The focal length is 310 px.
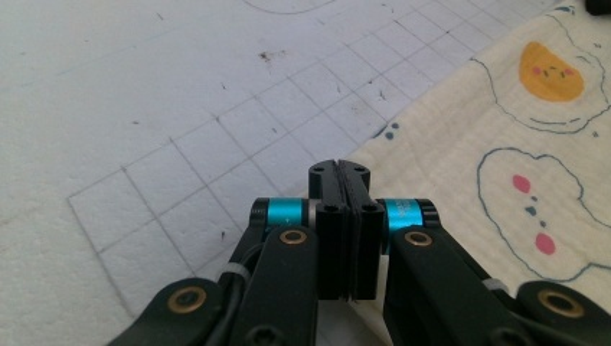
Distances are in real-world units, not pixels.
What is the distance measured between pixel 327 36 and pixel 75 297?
0.152 meters

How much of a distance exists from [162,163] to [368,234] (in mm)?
83

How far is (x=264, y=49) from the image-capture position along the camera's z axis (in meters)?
0.153

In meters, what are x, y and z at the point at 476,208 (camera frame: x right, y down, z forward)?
(0.068, 0.014, 0.124)

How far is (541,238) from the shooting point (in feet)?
0.397

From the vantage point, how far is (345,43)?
0.162m

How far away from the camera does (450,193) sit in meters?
0.126

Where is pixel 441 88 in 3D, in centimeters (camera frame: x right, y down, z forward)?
(6.6, -4.1, 15.1)

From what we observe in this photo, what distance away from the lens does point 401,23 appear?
0.177m

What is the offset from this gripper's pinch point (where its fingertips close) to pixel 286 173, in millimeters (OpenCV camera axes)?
(-17, -7, 7)

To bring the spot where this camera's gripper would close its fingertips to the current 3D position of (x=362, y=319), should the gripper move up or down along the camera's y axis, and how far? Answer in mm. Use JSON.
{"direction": "down", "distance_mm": 35}

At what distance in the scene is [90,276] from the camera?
0.095 metres

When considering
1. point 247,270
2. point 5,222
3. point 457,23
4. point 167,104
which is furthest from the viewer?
point 457,23

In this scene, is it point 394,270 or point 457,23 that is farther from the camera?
point 457,23

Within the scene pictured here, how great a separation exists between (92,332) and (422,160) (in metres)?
0.129

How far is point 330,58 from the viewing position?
155mm

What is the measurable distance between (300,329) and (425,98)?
0.131m

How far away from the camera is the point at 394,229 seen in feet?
0.246

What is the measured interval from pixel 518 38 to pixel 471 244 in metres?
0.131

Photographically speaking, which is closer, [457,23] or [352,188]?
[352,188]

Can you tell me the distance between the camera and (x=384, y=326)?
8.7 centimetres

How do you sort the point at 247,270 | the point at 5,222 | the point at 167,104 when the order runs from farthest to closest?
the point at 167,104 → the point at 5,222 → the point at 247,270

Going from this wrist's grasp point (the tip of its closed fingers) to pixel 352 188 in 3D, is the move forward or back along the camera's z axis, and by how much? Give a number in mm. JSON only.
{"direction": "back", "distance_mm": 31}

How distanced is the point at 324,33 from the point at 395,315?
143mm

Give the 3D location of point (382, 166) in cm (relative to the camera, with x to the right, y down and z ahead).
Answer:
(2.8, -0.2, 11.6)

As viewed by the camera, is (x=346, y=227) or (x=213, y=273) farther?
(x=213, y=273)

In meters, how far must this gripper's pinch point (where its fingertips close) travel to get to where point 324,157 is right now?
0.019
